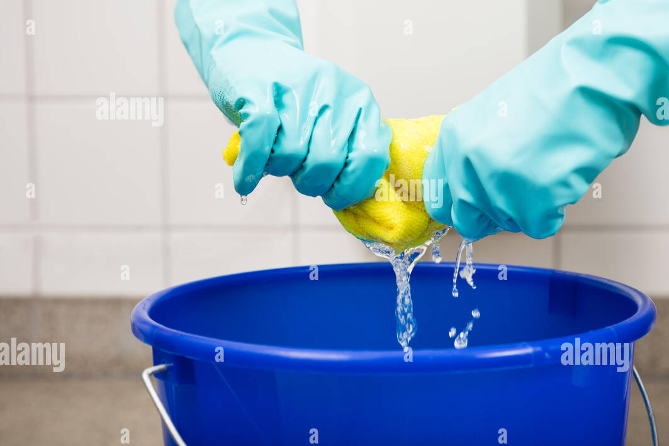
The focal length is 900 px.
The estimate for the length of the bucket rim is 0.290 m.
Comparing how far the yellow sponge cloth and the blue plastic bucket are from the camera, the farther is the yellow sponge cloth.
The scene depth at the bucket rim is 0.494 m.
